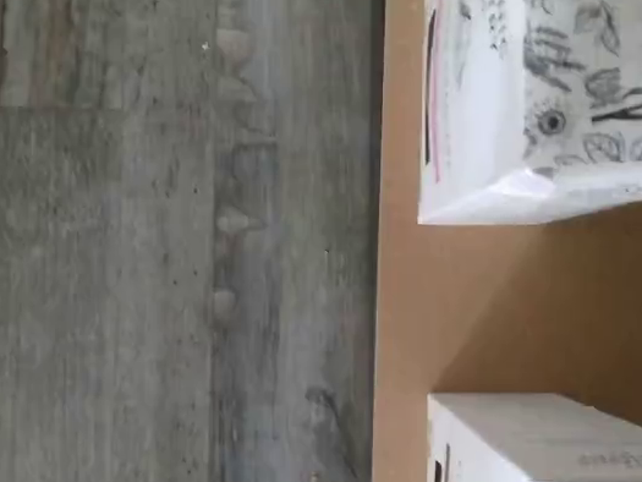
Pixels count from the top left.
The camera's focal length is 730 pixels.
- The pale board located at (508, 300) — depth?
- about 373 mm
- Tell me how far into the scene the spot at pixel (297, 100) sits, measured from the camera.
- about 450 mm
- Tell me the distance between the pale board located at (508, 300) and the spot at pixel (144, 190).
- about 220 mm
- What's the distance to the spot at pixel (3, 26) from the camera position?
- about 445 mm
- Compute the depth of the spot at pixel (265, 93) in camera coordinates.
- about 449 mm
